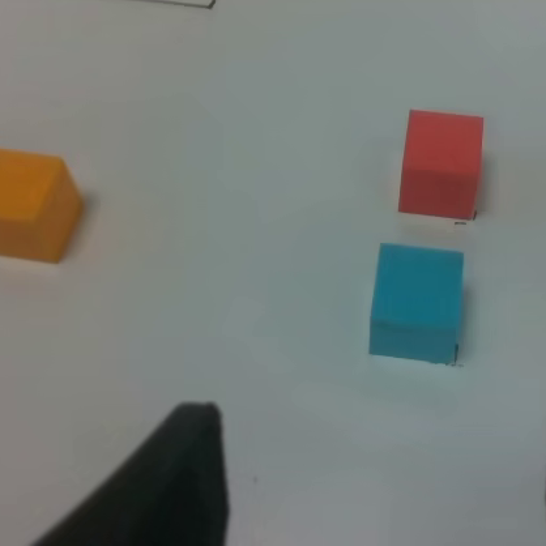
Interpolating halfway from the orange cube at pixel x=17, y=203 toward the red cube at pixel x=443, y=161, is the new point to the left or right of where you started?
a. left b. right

b. right

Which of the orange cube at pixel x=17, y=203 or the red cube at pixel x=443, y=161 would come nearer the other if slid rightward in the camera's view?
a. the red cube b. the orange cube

b. the orange cube

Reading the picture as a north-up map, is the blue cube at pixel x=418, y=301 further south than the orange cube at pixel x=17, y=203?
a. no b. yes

b. yes

